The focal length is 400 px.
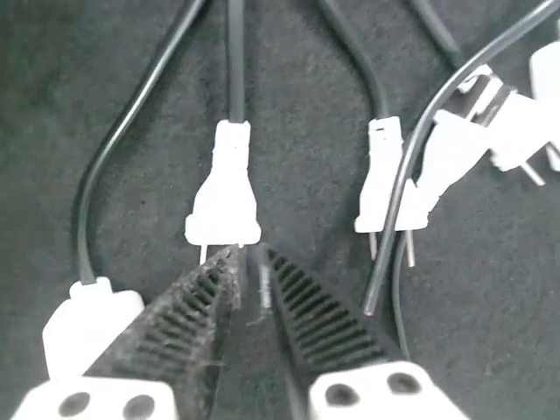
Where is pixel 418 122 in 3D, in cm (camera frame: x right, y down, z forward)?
(5.1, -2.9, 14.1)

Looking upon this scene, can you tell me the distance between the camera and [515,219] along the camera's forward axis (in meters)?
0.169

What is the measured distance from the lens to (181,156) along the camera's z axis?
0.131 m

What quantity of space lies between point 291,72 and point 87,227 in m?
0.084

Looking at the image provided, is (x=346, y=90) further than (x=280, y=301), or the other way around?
(x=346, y=90)

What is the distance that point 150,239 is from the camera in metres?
0.136

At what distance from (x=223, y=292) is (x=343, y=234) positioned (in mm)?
60

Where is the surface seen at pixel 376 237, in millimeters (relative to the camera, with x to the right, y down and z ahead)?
(40, 13, 155)

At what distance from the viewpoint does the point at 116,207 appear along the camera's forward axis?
0.131 metres

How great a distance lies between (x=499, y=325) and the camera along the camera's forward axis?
183mm

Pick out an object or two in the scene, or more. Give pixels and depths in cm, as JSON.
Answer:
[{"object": "white two-prong plug", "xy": [223, 206], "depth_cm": 12.6}]

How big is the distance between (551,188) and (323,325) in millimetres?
133

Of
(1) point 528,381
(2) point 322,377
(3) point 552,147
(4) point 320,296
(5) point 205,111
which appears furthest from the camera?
(1) point 528,381

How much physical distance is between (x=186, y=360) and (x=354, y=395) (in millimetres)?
36

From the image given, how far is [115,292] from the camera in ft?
0.453

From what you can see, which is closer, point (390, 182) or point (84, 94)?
point (84, 94)

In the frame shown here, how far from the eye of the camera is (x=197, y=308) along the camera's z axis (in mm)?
102

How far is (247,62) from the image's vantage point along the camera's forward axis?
0.418ft
